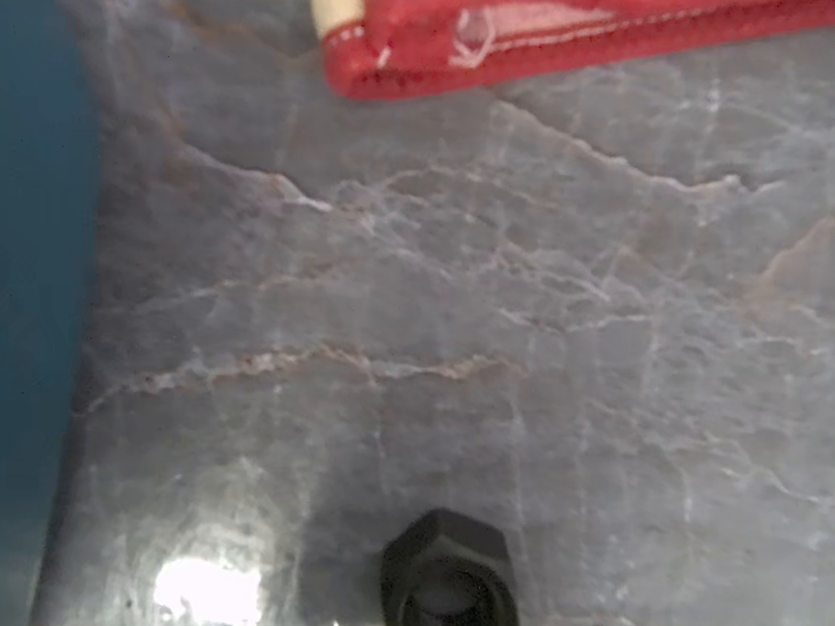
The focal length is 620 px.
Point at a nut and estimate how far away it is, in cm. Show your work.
Pixel: (448, 562)
Edges: (381, 602), (512, 586)
Span in the image = √((512 - 381)² + (602 - 586)²) = 132 px
True span ≈ 2.0 cm
Distance from the camera = focal length × true span / span in the image = 620 × 2.0 / 132 = 9.4 cm
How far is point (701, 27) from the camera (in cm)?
8.8
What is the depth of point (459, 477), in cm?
10.1
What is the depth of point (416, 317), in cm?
9.6
